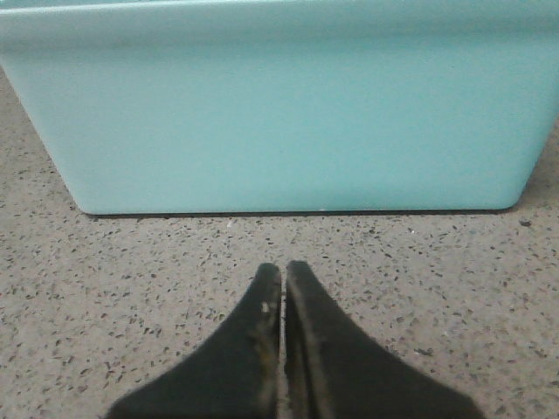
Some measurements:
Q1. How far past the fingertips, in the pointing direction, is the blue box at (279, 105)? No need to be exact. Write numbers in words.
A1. three inches

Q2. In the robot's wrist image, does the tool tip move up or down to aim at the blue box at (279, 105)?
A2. up

